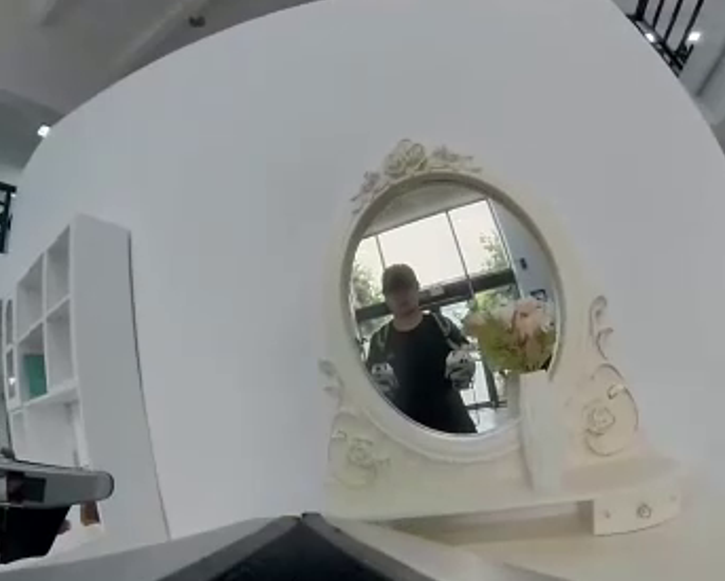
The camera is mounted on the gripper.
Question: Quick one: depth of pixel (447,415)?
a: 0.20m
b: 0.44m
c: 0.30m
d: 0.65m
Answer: d

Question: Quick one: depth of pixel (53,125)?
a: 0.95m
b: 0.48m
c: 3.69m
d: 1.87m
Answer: d

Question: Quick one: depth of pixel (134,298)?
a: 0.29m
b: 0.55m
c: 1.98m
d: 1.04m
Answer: d

